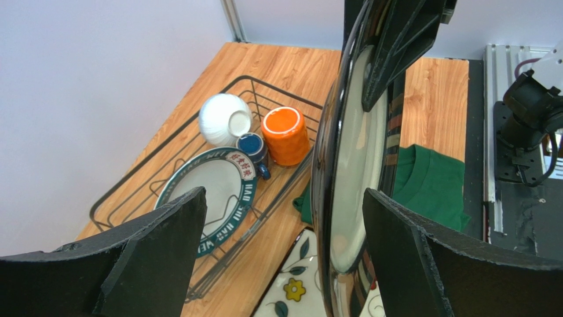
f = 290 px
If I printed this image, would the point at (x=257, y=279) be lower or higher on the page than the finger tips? lower
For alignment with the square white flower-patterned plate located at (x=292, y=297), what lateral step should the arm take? right: 11 millimetres
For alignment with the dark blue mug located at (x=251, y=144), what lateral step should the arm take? left: 65 millimetres
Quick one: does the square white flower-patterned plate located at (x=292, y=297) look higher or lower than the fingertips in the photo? lower
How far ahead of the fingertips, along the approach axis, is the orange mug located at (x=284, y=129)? 298 millimetres
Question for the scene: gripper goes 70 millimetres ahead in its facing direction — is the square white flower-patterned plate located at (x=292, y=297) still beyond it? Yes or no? no
